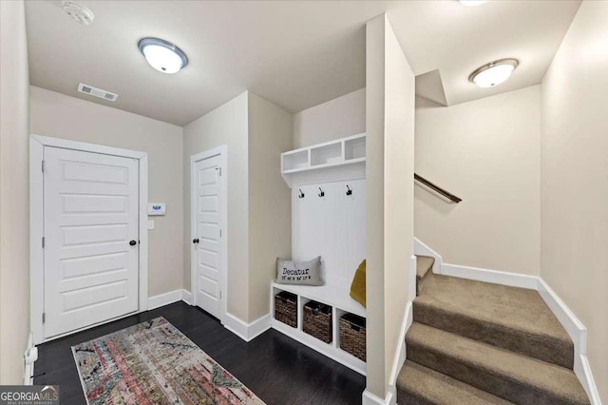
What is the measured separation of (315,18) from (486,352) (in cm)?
258

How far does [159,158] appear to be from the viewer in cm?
318

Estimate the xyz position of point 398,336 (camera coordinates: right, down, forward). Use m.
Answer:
(0.72, 1.02, 1.73)

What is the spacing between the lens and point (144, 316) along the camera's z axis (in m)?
2.85

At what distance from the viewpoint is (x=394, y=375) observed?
5.22 ft

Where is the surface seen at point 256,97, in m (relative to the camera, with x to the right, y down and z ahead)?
(-0.52, -1.16, 2.50)

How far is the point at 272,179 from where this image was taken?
265 cm

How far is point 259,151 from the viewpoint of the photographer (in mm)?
2514

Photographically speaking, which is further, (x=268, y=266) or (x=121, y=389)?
(x=268, y=266)

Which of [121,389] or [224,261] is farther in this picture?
[224,261]

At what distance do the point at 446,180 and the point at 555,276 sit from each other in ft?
4.22

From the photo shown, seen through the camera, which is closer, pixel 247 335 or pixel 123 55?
pixel 123 55

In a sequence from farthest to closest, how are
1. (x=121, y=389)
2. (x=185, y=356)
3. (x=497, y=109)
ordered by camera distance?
1. (x=497, y=109)
2. (x=185, y=356)
3. (x=121, y=389)

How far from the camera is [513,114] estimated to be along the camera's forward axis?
2389 mm

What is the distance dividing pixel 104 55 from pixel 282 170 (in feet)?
5.96

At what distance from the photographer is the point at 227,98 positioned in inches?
101

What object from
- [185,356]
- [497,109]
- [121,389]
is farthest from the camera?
[497,109]

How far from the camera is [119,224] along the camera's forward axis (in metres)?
2.82

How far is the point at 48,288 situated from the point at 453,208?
4.54 metres

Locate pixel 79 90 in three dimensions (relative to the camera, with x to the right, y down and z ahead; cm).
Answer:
(-234, -116, 236)

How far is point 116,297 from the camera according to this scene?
2783mm

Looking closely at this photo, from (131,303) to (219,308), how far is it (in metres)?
1.19

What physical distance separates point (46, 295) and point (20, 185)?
5.26 ft
